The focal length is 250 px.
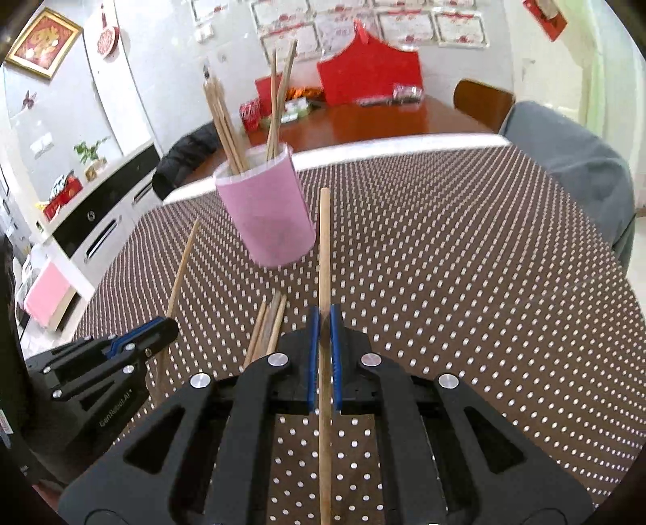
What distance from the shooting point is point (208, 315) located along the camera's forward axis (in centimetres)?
23.1

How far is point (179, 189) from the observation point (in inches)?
21.92

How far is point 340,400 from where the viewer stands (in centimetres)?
6.4

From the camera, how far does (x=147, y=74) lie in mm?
881

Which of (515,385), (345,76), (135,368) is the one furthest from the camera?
(345,76)

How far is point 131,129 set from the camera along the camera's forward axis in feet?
3.567

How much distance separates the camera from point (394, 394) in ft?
0.199

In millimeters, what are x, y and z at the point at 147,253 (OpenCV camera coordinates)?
(-312, 8, 358)

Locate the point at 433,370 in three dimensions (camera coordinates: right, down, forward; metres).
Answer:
(0.076, 0.085, 0.147)

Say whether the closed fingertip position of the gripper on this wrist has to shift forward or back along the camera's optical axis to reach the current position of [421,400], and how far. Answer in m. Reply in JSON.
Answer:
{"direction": "back", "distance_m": 0.067}

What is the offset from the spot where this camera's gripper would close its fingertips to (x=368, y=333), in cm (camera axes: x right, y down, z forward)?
(3.3, 2.9, 5.4)

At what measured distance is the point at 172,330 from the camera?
5.83 inches

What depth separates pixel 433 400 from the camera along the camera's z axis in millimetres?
61

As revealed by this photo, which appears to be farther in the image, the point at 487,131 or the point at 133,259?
the point at 487,131

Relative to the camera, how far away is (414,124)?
0.527 m

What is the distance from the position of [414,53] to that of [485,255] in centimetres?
92.1

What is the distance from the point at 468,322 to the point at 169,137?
63.71 inches

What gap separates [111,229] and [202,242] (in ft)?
3.364

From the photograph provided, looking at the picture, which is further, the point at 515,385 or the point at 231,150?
the point at 231,150

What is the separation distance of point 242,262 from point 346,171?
0.220 metres

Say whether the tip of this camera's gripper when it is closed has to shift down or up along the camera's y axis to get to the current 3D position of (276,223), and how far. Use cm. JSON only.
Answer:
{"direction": "up", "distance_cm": 6.0}

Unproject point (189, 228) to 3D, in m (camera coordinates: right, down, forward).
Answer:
(-0.230, -0.034, 0.380)

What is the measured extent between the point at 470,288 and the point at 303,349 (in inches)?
6.56

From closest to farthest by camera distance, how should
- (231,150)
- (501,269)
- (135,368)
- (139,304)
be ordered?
(135,368) < (501,269) < (231,150) < (139,304)

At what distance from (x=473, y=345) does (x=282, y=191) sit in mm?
204

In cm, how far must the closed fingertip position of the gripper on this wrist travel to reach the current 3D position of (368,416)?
7.8
